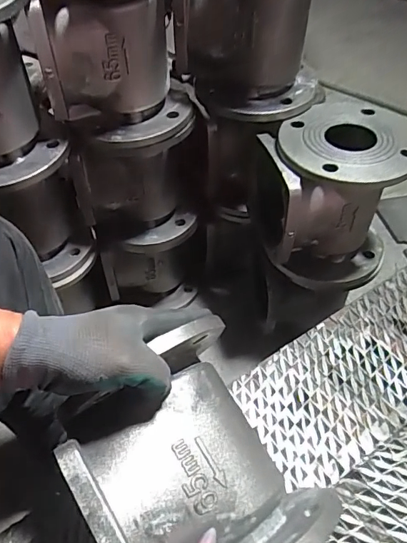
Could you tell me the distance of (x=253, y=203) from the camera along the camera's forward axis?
2.758 feet

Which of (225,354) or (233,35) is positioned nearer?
(233,35)

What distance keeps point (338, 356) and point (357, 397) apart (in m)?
0.06

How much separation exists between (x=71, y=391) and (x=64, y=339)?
47 millimetres

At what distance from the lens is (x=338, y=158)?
624mm

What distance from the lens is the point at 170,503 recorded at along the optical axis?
1.153ft

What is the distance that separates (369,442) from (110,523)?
36.2 centimetres

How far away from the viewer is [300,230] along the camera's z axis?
0.67m

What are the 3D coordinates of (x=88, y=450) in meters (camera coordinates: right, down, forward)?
(-0.093, 0.145, 0.368)

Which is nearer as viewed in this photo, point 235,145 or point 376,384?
point 376,384

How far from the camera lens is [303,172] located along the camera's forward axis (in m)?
0.62

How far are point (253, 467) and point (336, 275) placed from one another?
0.41 m

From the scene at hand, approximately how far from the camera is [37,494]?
0.72 metres

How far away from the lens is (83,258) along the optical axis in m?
0.78

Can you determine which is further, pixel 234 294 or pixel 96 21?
pixel 234 294

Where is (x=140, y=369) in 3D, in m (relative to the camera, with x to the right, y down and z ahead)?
(-0.047, 0.073, 0.342)

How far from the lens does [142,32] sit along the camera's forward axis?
24.20 inches

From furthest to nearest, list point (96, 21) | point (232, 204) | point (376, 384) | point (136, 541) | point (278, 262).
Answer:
point (232, 204)
point (278, 262)
point (376, 384)
point (96, 21)
point (136, 541)

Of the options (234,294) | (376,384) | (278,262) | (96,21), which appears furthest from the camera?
(234,294)

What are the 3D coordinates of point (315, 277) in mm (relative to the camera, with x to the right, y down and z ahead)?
(171, 10, 738)

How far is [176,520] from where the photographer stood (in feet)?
1.14

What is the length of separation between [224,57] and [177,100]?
92 millimetres

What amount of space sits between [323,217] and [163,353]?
0.37 meters
